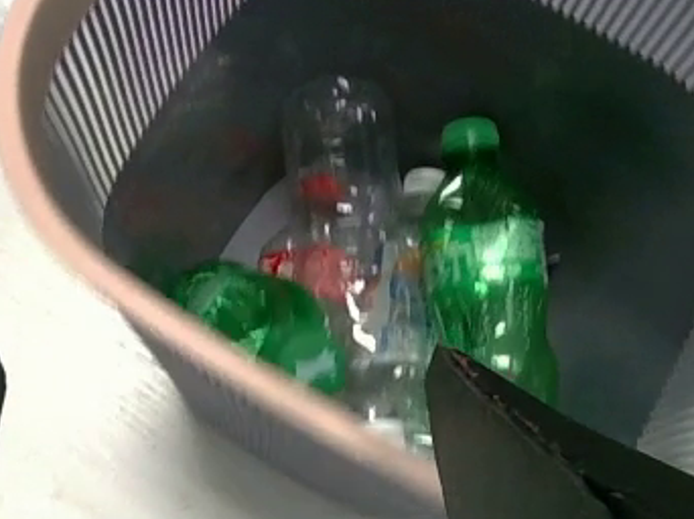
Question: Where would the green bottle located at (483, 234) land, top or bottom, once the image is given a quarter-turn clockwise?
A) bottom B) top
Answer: A

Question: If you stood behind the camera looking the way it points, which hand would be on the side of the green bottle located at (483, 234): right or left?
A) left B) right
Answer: B

